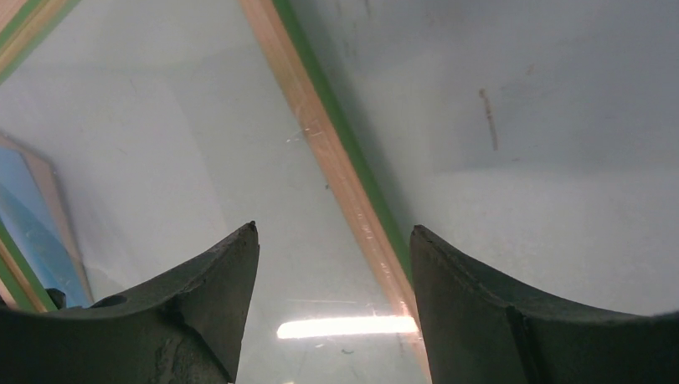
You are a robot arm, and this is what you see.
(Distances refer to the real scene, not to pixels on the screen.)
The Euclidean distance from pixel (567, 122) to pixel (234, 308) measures 13.4cm.
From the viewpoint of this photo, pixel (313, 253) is 22.7cm away.
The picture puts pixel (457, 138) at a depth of 15.5cm.
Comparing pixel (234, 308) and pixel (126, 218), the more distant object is pixel (126, 218).
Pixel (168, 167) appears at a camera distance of 27.2cm.
